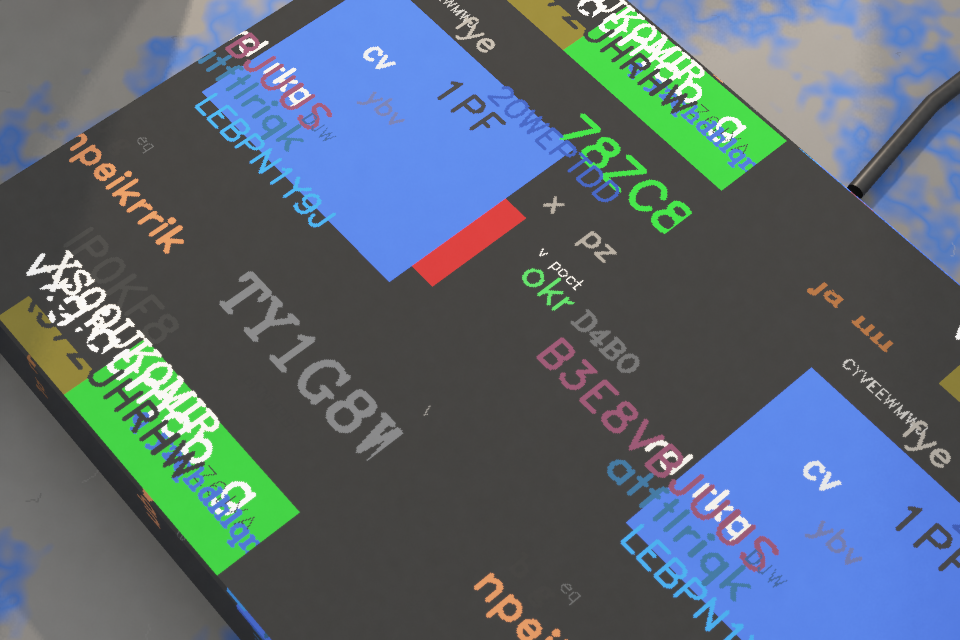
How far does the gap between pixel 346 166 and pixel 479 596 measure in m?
0.107

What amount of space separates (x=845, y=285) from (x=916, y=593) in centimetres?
7.2

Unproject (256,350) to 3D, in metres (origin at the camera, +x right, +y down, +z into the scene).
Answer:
(-0.048, 0.007, 0.363)

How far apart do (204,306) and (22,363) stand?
0.042m

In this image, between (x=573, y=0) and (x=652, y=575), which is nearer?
(x=652, y=575)

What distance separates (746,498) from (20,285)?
0.531ft

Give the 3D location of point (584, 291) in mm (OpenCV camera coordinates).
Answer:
(23, -6, 373)

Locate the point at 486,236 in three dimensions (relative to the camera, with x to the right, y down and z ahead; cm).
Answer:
(0.1, -1.9, 37.9)

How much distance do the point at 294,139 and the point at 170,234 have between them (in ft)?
0.122

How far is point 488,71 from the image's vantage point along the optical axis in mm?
403

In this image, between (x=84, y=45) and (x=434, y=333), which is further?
(x=84, y=45)

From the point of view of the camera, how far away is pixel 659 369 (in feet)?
1.193

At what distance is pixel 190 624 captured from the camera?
1.185 feet

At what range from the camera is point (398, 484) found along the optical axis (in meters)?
0.349

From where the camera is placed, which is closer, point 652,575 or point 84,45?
point 652,575

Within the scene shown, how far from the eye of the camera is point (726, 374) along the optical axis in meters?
0.363

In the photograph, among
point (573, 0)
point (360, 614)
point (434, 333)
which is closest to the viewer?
point (360, 614)

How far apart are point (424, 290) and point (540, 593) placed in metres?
0.074

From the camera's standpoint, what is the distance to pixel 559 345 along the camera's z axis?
36.6 centimetres

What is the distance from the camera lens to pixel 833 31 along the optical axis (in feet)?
1.466

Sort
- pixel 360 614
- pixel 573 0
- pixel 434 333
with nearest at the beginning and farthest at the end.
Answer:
1. pixel 360 614
2. pixel 434 333
3. pixel 573 0

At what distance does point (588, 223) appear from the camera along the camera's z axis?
15.03 inches

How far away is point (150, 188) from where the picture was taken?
38.4 centimetres
